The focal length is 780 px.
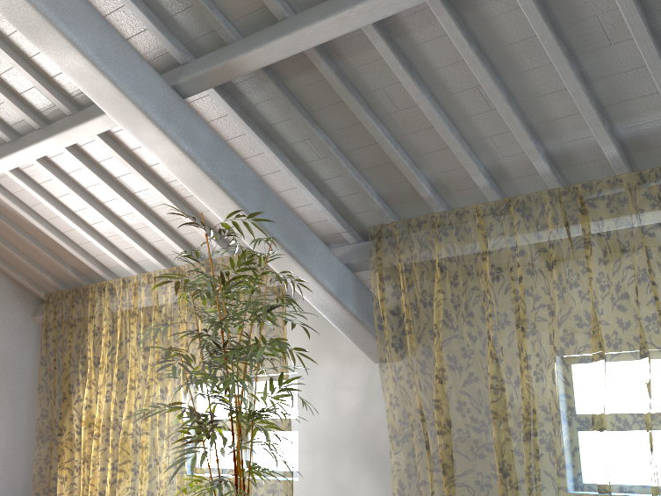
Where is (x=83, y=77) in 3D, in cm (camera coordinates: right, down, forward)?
(-147, -101, 455)

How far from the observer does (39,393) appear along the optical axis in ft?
60.2

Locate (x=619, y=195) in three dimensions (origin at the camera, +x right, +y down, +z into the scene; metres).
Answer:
(3.84, -0.70, 10.49)

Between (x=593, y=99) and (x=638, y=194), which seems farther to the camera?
(x=638, y=194)

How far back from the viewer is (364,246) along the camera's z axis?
6.05 metres

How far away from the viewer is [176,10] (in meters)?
4.70

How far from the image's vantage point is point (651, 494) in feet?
31.6

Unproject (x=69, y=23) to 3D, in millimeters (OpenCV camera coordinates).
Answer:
(-1473, -1269, 4312)

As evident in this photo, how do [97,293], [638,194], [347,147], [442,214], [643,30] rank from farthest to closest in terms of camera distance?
[97,293] > [442,214] > [638,194] > [347,147] > [643,30]

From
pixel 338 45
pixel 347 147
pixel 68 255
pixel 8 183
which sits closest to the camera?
pixel 338 45

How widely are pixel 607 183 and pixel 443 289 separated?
115 inches

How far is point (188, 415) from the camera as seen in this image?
5094mm

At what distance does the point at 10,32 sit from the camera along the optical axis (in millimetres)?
5259

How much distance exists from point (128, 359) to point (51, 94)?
38.5 feet

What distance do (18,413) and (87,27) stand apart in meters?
5.50

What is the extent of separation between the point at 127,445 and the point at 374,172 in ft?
66.0

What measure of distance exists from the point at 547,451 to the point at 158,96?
7.89 metres

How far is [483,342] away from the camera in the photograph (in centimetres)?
1162

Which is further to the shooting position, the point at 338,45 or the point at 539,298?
the point at 539,298

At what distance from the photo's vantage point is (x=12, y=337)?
8.55 m

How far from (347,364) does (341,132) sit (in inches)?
94.0

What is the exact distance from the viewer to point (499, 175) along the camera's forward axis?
17.0 ft

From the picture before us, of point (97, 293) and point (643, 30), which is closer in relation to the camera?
point (643, 30)
